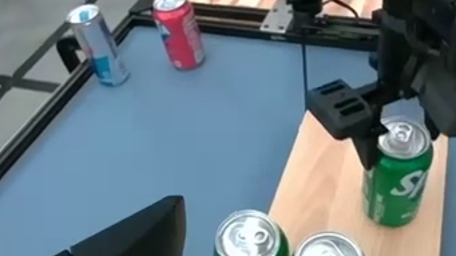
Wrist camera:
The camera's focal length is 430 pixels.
(1) If one person said the Sprite can located at <250, 243> is left of the green can located at <393, 181> and another said the green can located at <393, 181> is left of the Sprite can located at <250, 243>, which claim would be right, the second claim or the first claim?
Solution: the first claim
(2) Of the gripper's left or right sides in the wrist camera view, which one lacks the green can located at <393, 181>?
Solution: left
(3) Trimming the picture strip by strip from its top, does the Sprite can located at <250, 243> survive longer than the green can located at <393, 181>?
Solution: yes
